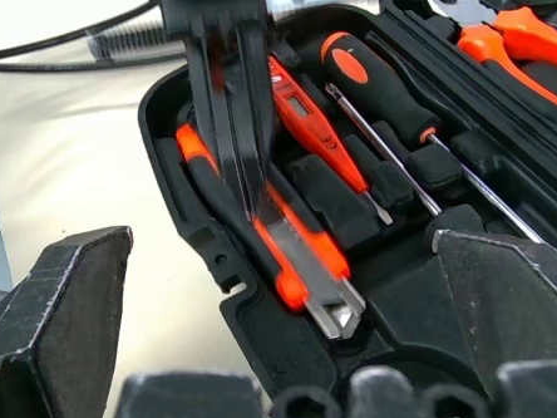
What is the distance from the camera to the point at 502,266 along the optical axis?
0.263 ft

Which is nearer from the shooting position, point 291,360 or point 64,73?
point 291,360

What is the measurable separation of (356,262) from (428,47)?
0.121m

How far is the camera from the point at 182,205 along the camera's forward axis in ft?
0.711

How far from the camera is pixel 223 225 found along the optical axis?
0.214m

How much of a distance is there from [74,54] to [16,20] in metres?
0.079

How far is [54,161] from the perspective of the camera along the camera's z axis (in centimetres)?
27.8

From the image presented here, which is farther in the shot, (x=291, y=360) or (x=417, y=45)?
(x=417, y=45)

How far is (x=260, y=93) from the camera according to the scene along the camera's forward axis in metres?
0.186

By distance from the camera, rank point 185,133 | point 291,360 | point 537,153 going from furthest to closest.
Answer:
point 185,133
point 537,153
point 291,360

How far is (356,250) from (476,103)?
0.088 metres

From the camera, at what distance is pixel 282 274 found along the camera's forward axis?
0.195 metres

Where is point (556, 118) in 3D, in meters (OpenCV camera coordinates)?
(0.119, -0.039, 0.221)

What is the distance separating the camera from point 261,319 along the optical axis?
0.186 metres

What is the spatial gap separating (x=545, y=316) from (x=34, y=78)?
33.8 cm

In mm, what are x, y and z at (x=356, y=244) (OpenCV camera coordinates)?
(32, 15, 204)

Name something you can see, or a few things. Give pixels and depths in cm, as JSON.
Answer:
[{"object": "small orange screwdriver", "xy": [297, 118], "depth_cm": 24.4}, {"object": "black-and-orange-handled screwdriver", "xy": [376, 82], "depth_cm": 24.8}, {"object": "orange-black utility knife", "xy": [300, 269], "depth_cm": 19.7}]

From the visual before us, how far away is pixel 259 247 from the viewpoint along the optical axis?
20.4 cm
